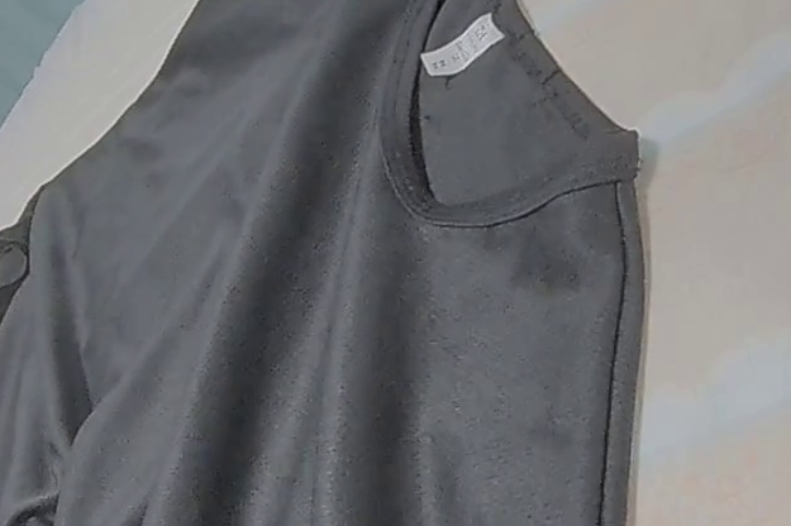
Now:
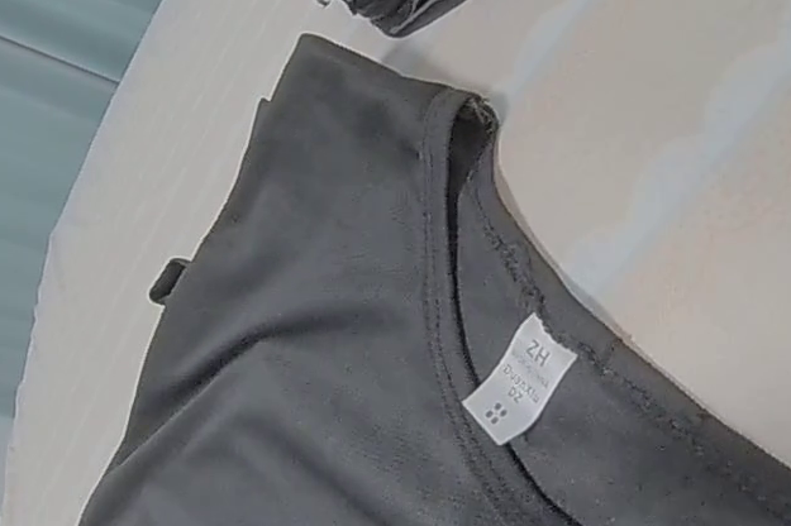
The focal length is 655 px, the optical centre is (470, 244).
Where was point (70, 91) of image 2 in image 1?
out of view
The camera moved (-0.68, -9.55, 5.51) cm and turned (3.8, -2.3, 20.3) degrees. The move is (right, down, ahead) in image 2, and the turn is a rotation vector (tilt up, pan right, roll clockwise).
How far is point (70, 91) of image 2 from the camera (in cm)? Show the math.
Same point in image 1: out of view, so can't triangulate
Depth ~ 152.8 cm
